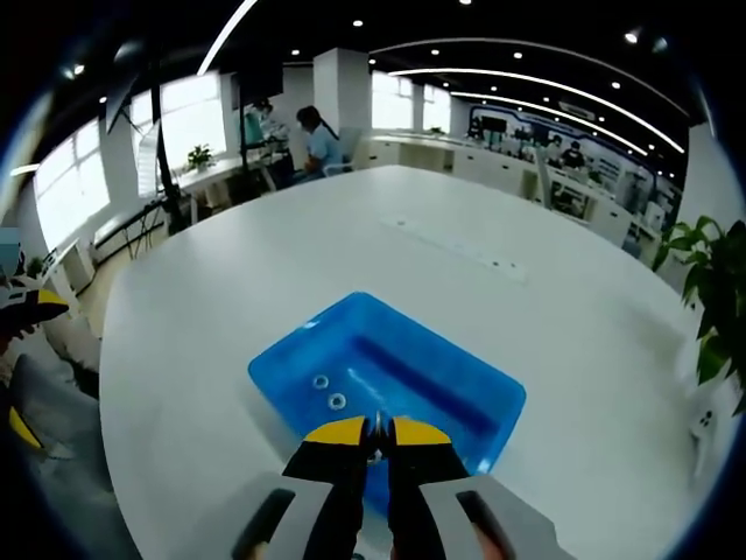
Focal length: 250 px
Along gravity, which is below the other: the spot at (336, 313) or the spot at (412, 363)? The spot at (412, 363).
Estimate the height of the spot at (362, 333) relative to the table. Around 1.6 cm.
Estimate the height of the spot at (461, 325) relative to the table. Around 0.0 cm.
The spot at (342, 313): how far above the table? Around 4.5 cm.
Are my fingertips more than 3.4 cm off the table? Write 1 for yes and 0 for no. 1.
